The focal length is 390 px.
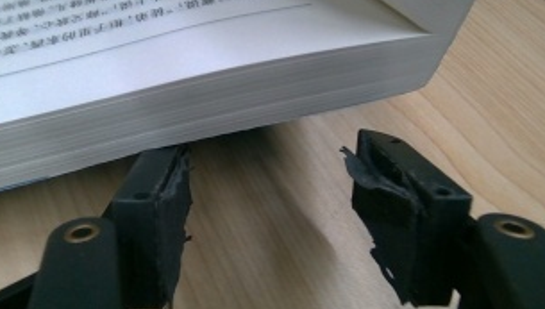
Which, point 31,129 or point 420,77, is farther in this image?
point 420,77

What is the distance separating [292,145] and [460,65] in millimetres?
88

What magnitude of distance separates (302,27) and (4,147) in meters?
0.072

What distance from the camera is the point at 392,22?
9.6cm

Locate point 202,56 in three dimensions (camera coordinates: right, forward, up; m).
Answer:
(-0.015, 0.083, 0.021)

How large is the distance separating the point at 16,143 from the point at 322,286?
8.6 centimetres

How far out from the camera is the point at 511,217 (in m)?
0.071

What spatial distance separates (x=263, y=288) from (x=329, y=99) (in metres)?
0.056

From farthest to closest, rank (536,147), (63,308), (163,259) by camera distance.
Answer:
(536,147) > (163,259) > (63,308)

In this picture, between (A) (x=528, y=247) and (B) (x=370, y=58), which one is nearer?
(A) (x=528, y=247)

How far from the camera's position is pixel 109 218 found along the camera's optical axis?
0.066 meters

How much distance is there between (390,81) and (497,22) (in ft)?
0.399

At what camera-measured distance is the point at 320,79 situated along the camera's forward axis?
3.70 inches

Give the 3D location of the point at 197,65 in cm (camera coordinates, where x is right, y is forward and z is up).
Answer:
(-1.6, 8.2, 1.9)

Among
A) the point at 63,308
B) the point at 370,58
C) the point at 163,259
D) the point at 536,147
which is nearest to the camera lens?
the point at 63,308

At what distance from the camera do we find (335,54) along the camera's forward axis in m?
0.094

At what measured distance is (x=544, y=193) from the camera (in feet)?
0.477

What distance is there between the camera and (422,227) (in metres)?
0.072

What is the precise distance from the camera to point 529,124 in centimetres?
16.0

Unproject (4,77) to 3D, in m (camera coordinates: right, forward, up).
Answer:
(-0.054, 0.073, 0.016)

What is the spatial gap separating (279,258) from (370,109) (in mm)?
67

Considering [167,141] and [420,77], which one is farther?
[420,77]

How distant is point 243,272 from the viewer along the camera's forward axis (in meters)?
0.111
